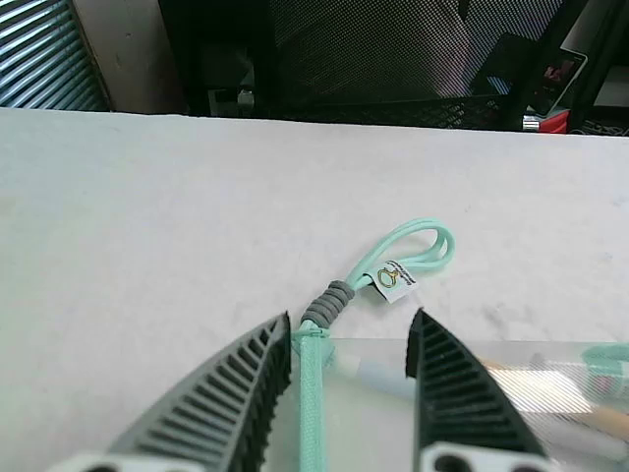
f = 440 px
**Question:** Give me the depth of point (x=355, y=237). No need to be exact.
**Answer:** 31 cm

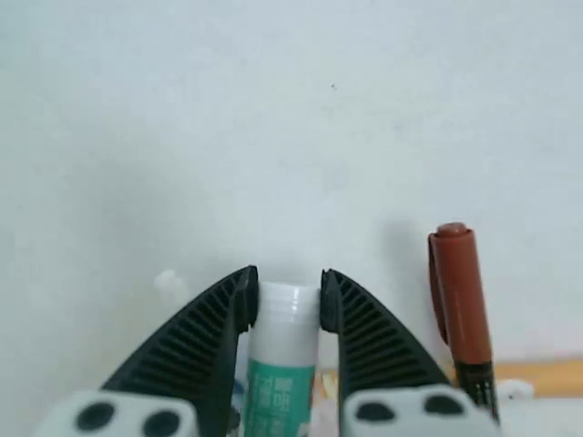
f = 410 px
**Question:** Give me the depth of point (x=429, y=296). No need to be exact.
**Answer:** 15 cm

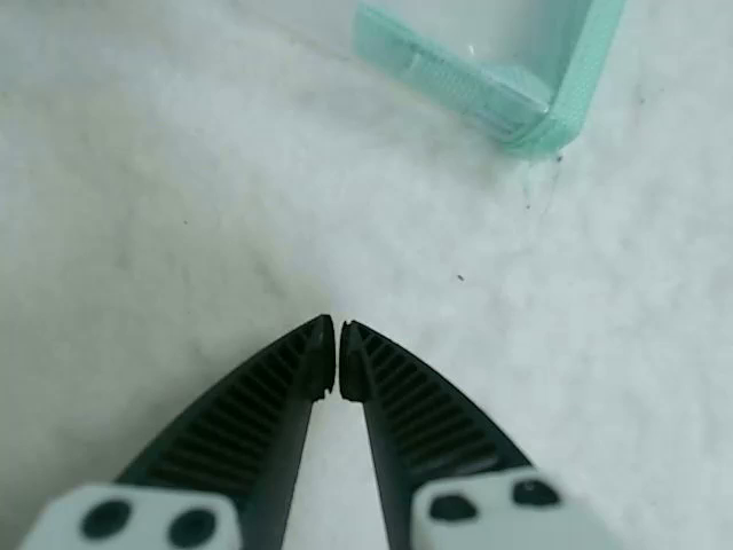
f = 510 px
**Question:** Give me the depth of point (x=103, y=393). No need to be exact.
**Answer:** 15 cm

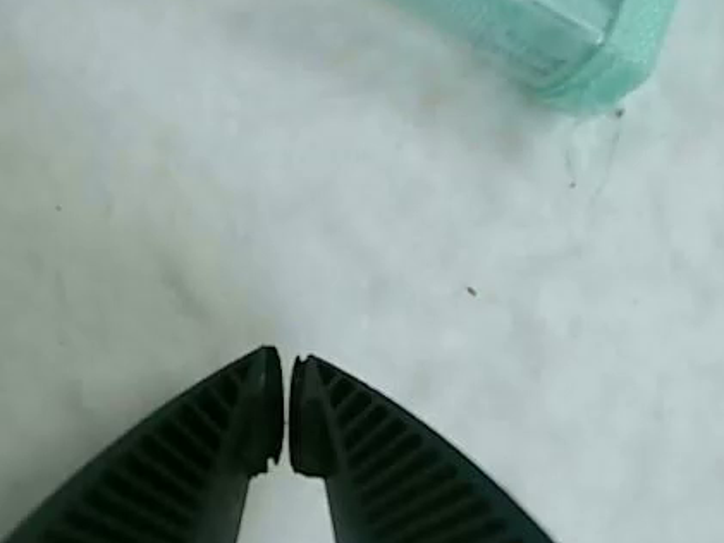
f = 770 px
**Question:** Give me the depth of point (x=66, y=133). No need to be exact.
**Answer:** 16 cm

